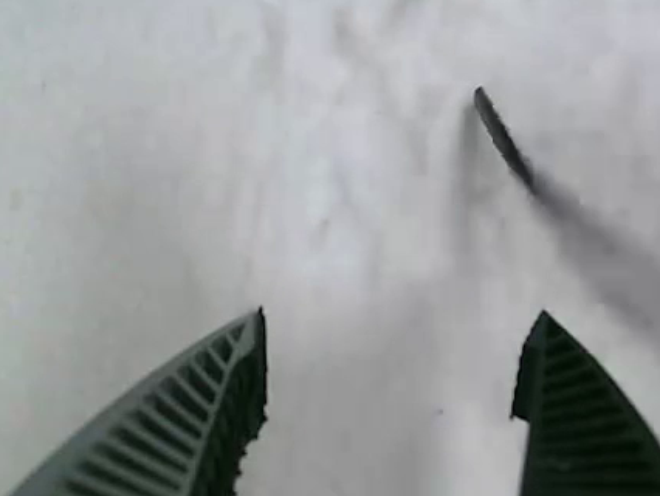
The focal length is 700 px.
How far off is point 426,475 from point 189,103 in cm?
10.2

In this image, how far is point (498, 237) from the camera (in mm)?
149

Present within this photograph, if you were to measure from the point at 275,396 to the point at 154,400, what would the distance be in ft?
0.18

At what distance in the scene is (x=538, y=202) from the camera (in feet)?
0.49

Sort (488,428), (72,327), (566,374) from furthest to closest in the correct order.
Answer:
(72,327)
(488,428)
(566,374)

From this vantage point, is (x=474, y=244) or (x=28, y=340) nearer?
(x=474, y=244)

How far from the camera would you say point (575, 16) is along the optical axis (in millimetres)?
154

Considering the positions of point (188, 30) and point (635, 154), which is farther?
point (188, 30)

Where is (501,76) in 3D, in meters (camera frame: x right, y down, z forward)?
(0.038, -0.038, 0.156)

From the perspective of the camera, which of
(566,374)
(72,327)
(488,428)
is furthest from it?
(72,327)

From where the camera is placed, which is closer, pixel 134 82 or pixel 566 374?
pixel 566 374

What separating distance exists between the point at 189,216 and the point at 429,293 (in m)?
0.06

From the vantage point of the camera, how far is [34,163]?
0.601ft

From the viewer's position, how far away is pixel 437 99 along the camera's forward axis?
0.519 feet

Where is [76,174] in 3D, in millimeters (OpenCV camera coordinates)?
(-66, -19, 179)

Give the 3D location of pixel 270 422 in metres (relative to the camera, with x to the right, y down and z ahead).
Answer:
(-0.013, 0.037, 0.154)

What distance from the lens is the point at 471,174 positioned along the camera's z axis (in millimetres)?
153

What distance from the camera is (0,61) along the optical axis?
19.3 cm

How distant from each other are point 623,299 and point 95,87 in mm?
137

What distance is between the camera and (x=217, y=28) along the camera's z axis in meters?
0.18

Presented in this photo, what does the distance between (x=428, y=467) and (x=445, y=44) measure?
0.09 meters

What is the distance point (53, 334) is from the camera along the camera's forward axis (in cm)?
17.2
